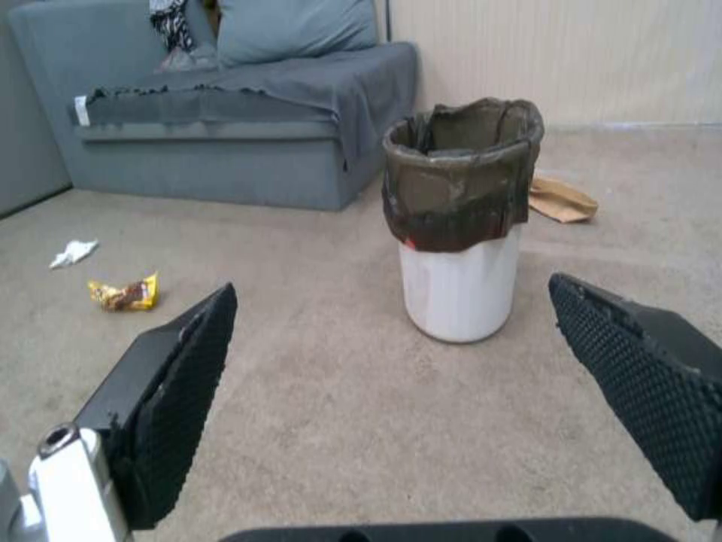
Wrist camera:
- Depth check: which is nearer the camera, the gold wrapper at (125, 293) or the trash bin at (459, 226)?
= trash bin
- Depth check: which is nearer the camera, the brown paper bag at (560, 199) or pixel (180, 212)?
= brown paper bag at (560, 199)
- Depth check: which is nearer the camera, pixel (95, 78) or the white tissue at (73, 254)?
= white tissue at (73, 254)
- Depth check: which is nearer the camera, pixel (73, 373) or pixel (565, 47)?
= pixel (73, 373)
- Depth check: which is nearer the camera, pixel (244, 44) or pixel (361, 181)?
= pixel (361, 181)
